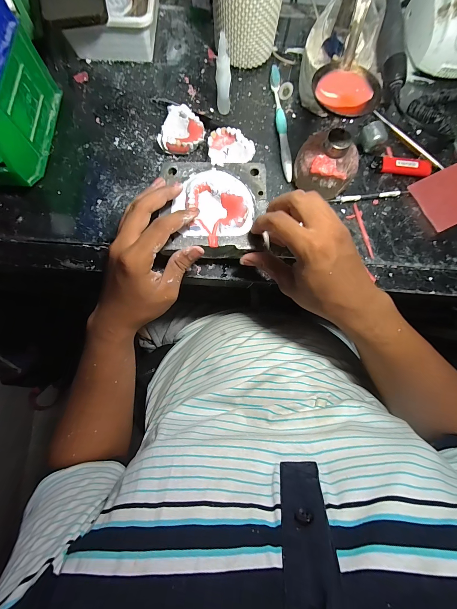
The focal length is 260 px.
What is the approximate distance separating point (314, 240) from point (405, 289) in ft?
0.612

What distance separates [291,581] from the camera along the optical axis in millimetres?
149

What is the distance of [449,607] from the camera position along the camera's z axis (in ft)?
0.461

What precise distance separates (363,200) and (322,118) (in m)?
0.141

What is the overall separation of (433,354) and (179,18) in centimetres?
60.9

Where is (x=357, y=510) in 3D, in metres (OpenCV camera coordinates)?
(0.088, 0.141, 0.181)

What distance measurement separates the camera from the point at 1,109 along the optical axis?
0.288 m

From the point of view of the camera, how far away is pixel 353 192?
1.195 feet

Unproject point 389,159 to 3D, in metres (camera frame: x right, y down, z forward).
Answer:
(0.224, -0.202, 0.366)

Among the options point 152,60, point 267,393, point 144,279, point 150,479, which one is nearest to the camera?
point 150,479

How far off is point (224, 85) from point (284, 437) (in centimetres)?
42.8

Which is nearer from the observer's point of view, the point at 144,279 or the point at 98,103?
the point at 144,279

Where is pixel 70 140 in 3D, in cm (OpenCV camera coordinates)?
(-22.1, -23.0, 36.9)

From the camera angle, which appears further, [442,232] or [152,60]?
[152,60]

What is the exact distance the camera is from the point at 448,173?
36.1 centimetres

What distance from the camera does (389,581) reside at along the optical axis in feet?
0.479

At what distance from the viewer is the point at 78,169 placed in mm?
359

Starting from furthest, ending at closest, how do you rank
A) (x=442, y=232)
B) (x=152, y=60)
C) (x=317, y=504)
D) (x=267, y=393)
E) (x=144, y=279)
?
(x=152, y=60), (x=442, y=232), (x=267, y=393), (x=144, y=279), (x=317, y=504)

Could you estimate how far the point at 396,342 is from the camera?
10.49 inches

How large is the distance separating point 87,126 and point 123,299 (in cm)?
28.3

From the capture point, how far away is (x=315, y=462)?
0.221m

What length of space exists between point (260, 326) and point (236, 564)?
9.67 inches
